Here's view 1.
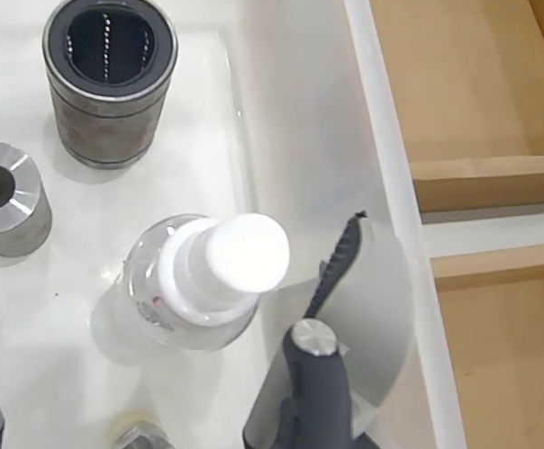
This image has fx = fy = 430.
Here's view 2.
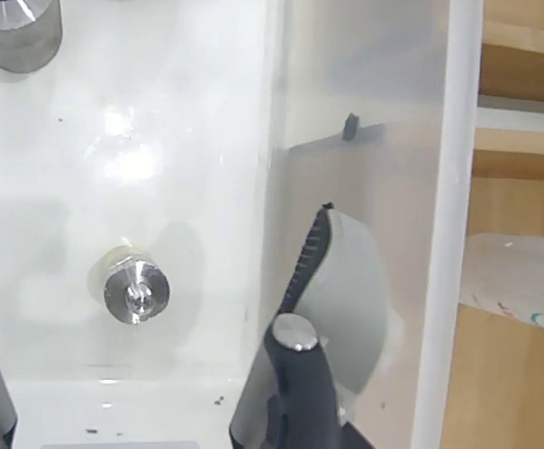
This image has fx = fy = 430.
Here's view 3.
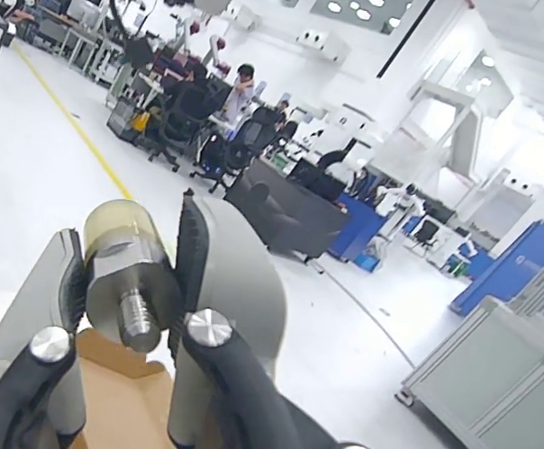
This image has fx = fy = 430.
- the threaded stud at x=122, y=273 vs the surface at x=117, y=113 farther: the surface at x=117, y=113
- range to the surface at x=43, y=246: 184 centimetres
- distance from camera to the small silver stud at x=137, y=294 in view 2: 15 centimetres
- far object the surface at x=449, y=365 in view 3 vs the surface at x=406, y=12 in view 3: the surface at x=406, y=12 in view 3
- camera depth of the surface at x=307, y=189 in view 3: 356 centimetres
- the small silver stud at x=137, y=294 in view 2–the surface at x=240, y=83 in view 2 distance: 12 centimetres
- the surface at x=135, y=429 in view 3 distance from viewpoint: 59 centimetres
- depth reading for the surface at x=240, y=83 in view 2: 21 centimetres
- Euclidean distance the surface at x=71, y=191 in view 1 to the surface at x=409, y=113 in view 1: 20 centimetres
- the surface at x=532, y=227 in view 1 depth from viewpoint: 29 centimetres
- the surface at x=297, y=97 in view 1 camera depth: 20 centimetres
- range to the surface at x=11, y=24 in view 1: 20 centimetres
